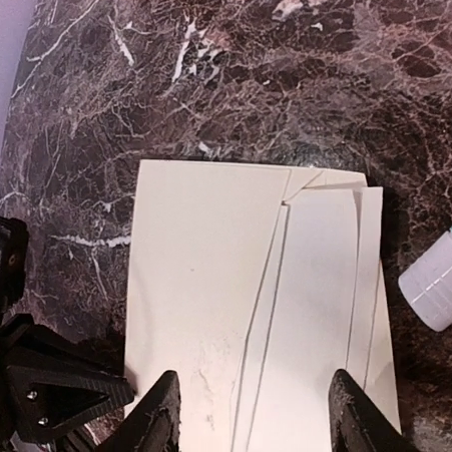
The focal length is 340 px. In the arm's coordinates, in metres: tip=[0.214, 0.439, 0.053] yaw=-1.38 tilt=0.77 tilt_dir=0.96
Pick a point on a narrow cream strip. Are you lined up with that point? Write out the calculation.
Narrow cream strip: at (371, 262)
Where the gripper would land if lowered straight down: (314, 348)
Error right in the picture ≈ 0.023 m
Error up in the picture ≈ 0.035 m
Picture right, in the arm's axes = (cos(yaw), sin(yaw)) = (cos(-1.38), sin(-1.38)) = (0.190, -0.982)
Picture up, in the arm's axes = (-sin(yaw), cos(yaw)) = (0.982, 0.190)
Move = error right × picture right + error up × picture up = 0.023 × (0.190, -0.982) + 0.035 × (0.982, 0.190) = (0.039, -0.016) m
Target = tip + move = (0.214, 0.439) + (0.039, -0.016) = (0.253, 0.423) m
Length of the move = √(0.039² + (-0.016)²) = 0.042 m
Lined up (within 0.02 m)? 0.042 ≥ 0.02, so no
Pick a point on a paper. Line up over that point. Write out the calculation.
Paper: at (243, 302)
Where the gripper would land if lowered straight down: (314, 348)
Error right in the picture ≈ -0.035 m
Error up in the picture ≈ 0.016 m
Picture right, in the arm's axes = (cos(yaw), sin(yaw)) = (cos(-1.38), sin(-1.38)) = (0.190, -0.982)
Picture up, in the arm's axes = (-sin(yaw), cos(yaw)) = (0.982, 0.190)
Move = error right × picture right + error up × picture up = -0.035 × (0.190, -0.982) + 0.016 × (0.982, 0.190) = (0.009, 0.037) m
Target = tip + move = (0.214, 0.439) + (0.009, 0.037) = (0.223, 0.476) m
Length of the move = √(0.009² + 0.037²) = 0.038 m
Lined up already (within 0.02 m)? 0.038 ≥ 0.02, so no
